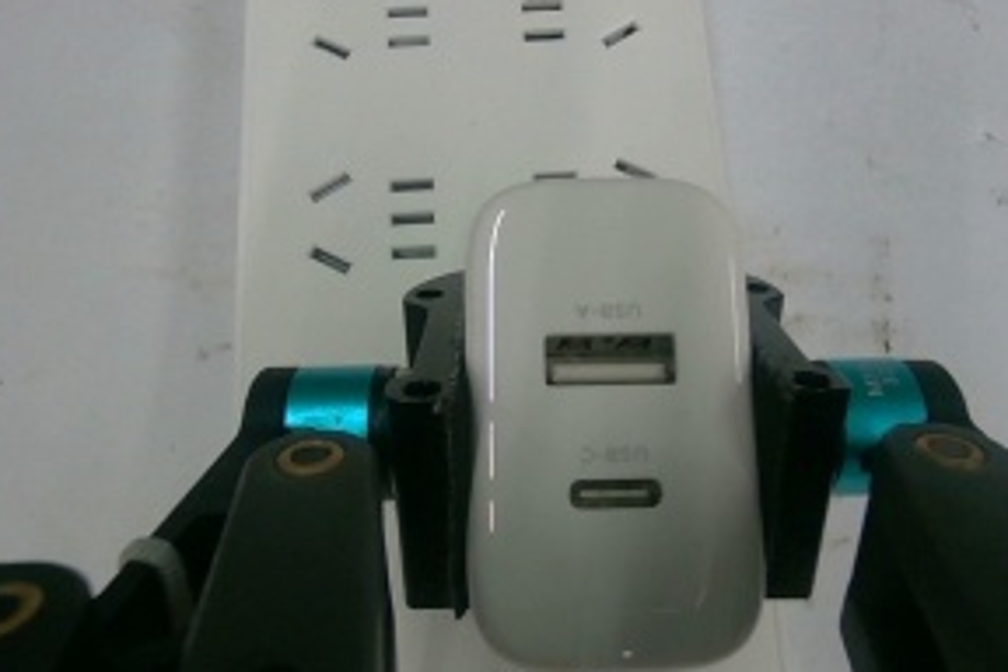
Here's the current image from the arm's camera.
The span of the white charger near (610, 467) from edge to edge is 3.4 cm.
Judging from the image, the white charger near (610, 467) is about 6.2 cm long.
From the camera's viewpoint, the farther of the white charger near (610, 467) and the power strip near (484, 78) is the power strip.
